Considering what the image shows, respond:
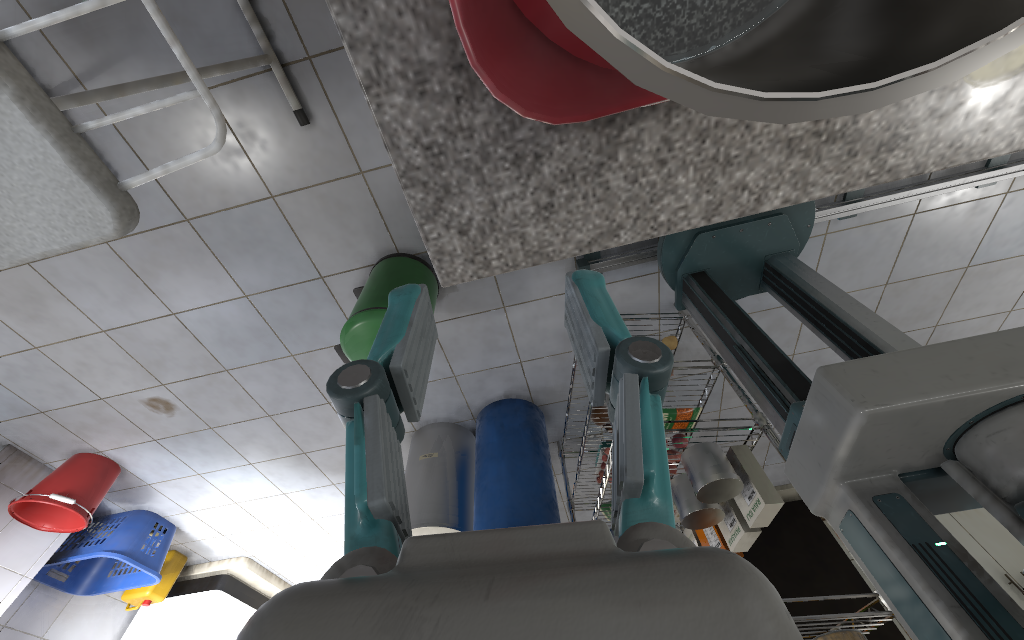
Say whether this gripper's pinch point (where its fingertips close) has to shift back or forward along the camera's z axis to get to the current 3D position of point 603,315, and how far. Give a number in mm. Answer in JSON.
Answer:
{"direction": "back", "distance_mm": 21}

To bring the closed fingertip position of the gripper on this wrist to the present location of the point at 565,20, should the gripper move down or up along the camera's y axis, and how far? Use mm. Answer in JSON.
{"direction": "up", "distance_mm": 97}

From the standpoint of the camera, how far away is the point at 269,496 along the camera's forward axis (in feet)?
7.124

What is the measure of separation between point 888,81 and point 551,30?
0.513 feet

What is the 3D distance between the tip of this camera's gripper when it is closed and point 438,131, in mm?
299

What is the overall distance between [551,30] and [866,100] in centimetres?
15.4

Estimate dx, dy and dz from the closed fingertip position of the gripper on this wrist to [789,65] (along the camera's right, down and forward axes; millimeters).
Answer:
(138, -124, 49)

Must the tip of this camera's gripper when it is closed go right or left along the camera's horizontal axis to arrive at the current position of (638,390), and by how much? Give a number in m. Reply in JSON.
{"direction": "right", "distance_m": 0.034}

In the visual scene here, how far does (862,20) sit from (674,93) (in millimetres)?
137

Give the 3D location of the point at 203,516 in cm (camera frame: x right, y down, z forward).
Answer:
(-180.7, 115.1, 225.5)

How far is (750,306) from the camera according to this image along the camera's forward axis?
1.565 metres

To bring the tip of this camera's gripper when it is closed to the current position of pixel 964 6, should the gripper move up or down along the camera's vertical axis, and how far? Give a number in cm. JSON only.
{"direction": "up", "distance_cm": 12.3}

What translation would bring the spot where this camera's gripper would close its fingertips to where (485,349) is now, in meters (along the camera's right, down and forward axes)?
(-0.107, 0.123, 1.486)

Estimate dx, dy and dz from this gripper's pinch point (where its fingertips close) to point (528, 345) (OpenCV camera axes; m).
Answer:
(0.074, 0.106, 1.486)

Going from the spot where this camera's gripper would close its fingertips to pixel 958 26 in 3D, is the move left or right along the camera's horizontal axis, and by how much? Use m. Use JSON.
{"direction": "right", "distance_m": 0.171}

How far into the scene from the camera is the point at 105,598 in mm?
2333

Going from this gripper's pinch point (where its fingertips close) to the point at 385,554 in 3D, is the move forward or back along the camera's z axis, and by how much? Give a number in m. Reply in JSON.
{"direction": "back", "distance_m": 0.072}

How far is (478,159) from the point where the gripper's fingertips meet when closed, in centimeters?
29.5

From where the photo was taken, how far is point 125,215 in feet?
1.194

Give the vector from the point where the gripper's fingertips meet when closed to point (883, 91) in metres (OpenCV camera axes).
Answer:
(0.139, -0.084, 0.003)
